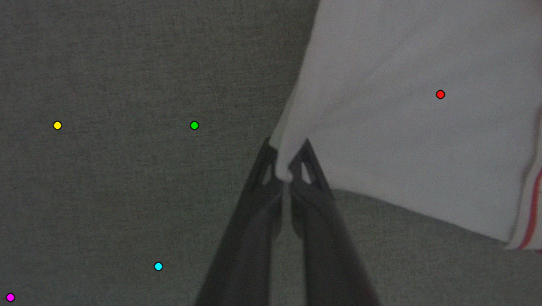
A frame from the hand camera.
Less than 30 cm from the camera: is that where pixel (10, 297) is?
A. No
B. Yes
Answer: B.
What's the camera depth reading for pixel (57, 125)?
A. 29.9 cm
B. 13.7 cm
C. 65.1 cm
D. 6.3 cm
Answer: B.
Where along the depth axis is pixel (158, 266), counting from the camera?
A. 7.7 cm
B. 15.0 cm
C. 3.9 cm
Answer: B.
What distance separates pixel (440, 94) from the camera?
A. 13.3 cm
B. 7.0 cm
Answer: A.
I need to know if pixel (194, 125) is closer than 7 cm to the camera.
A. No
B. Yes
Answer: A.
